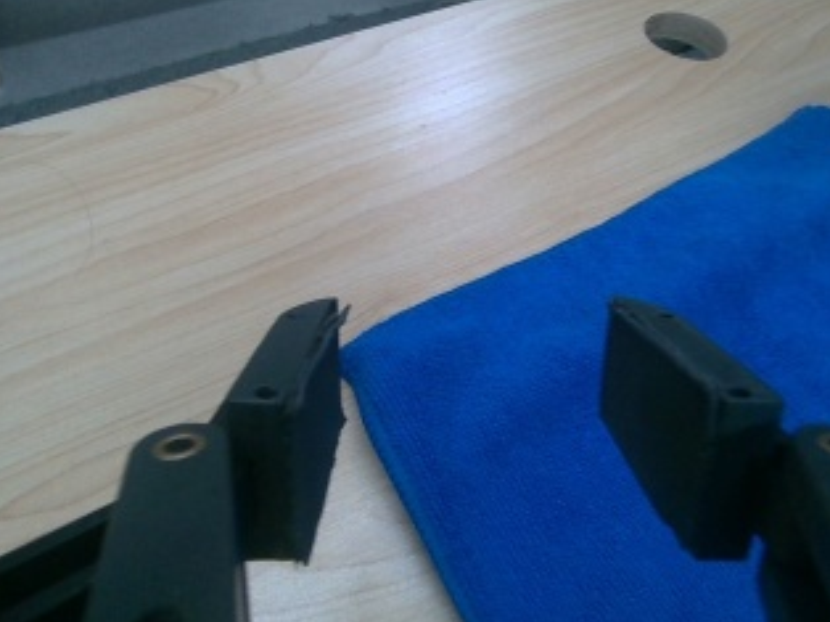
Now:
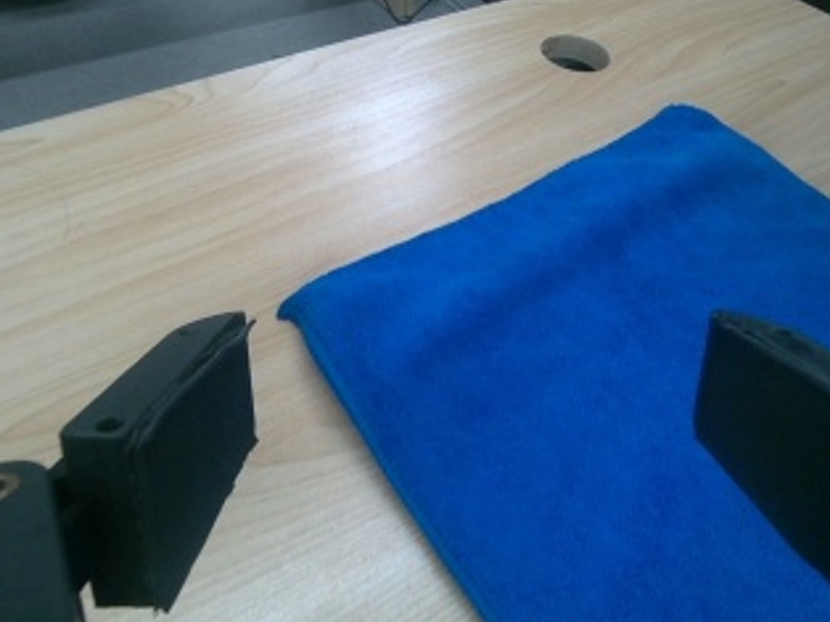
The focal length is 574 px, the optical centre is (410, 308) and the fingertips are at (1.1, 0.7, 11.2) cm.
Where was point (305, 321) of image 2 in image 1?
[361, 385]
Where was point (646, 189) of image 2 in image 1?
[778, 216]
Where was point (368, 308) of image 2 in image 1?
[437, 370]
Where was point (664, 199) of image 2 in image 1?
[803, 232]
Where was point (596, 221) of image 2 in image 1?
[716, 257]
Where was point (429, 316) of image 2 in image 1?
[510, 383]
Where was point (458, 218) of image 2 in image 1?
[546, 248]
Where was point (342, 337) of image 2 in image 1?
[404, 411]
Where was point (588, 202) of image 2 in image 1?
[705, 232]
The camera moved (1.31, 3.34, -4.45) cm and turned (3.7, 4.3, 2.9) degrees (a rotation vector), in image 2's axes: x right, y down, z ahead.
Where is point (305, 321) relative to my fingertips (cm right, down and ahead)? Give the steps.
Same point in image 1: (361, 385)
Lens distortion: small
With the camera's turn undone = (361, 385) rotated by (-3.7, -4.3, -2.9) degrees = (321, 428)
Shift in y = 428 − 321 = 107 px
Pixels from centre = 428 − 308 = 120 px
Depth = (focal length × move down − pixels from centre × move ahead) / shift = (574 × 3.34 − 120 × (-4.45)) / 107 = (1917.16 − (-534)) / 107 = 2451.16 / 107 = 22.9 cm
Right of the camera = (x − centre x) × depth / focal length = (305 − 410) × 22.9 / 574 = -4.2 cm
Down from the camera = (y − centre y) × depth / focal length = (321 − 308) × 22.9 / 574 = 0.5 cm
Offset = (right, down, depth) − fingertips = (-4.2, 0.5, 22.9) − (1.1, 0.7, 11.2) = (-5.3, -0.2, 11.7) cm
Between the fingers? no
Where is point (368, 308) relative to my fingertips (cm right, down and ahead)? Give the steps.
Same point in image 1: (437, 370)
Lens distortion: small
With the camera's turn undone = (437, 370) rotated by (-3.7, -4.3, -2.9) degrees = (398, 407)
Shift in y = 407 − 308 = 99 px
Pixels from centre = 407 − 308 = 99 px
Depth = (focal length × move down − pixels from centre × move ahead) / shift = (574 × 3.34 − 99 × (-4.45)) / 99 = (1917.16 − (-440.55)) / 99 = 2357.71 / 99 = 23.8 cm
Right of the camera = (x − centre x) × depth / focal length = (368 − 410) × 23.8 / 574 = -1.7 cm
Down from the camera = (y − centre y) × depth / focal length = (308 − 308) × 23.8 / 574 = 0.0 cm
Offset = (right, down, depth) − fingertips = (-1.7, 0.0, 23.8) − (1.1, 0.7, 11.2) = (-2.8, -0.7, 12.6) cm
Between the fingers? no
